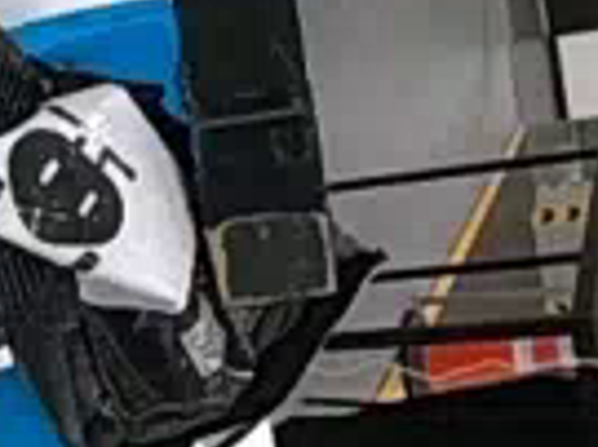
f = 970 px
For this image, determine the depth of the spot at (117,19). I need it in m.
0.522 metres
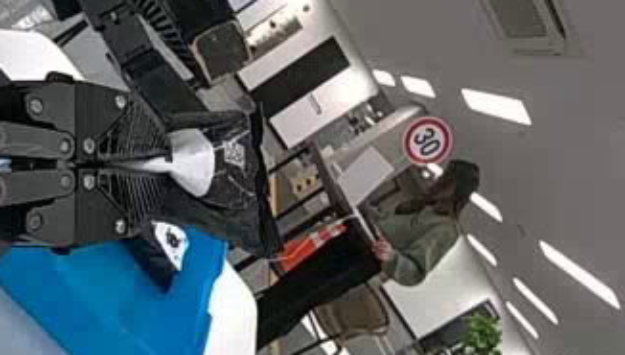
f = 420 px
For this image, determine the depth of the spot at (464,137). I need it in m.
5.297 metres
